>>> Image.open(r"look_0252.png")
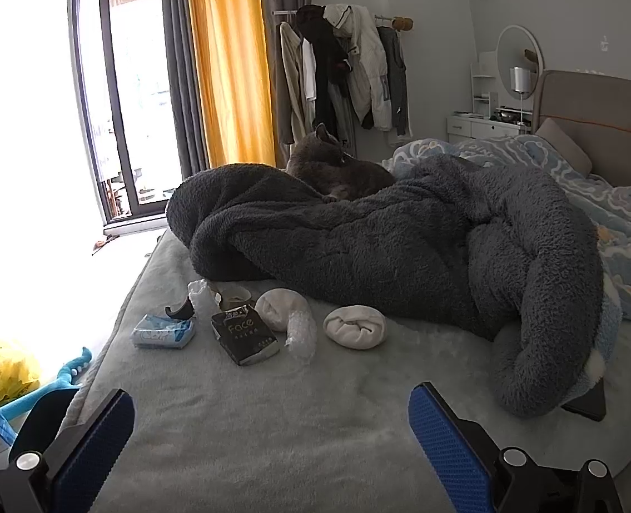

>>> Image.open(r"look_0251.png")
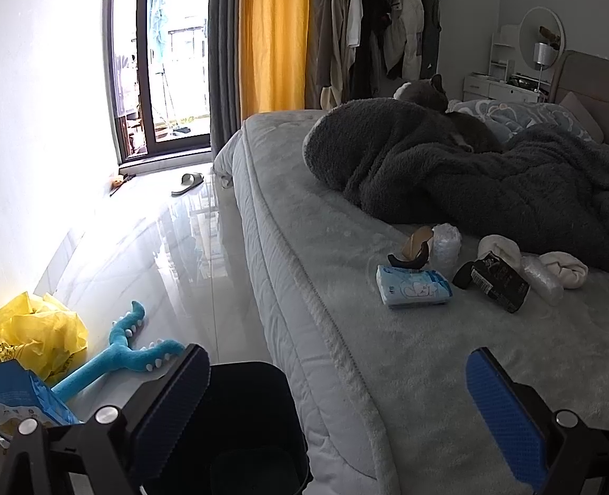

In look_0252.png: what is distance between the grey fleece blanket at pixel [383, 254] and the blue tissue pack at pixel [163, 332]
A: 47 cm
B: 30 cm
B

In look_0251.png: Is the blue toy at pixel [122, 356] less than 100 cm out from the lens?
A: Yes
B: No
A

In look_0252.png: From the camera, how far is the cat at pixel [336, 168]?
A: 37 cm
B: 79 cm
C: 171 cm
B

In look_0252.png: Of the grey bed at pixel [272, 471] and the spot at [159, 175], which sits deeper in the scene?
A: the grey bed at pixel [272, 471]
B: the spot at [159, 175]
B

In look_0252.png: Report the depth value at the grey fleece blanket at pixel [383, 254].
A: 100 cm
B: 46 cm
B

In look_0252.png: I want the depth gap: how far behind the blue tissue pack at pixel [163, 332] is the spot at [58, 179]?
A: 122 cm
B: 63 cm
A

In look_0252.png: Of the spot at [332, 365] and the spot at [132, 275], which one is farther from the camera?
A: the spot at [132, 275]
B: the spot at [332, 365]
A

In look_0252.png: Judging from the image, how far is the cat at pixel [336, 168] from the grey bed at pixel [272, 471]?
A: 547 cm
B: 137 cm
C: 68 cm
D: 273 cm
C

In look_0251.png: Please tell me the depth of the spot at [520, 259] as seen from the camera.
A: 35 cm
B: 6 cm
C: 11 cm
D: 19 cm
A

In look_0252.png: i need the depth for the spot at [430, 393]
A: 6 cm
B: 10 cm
B

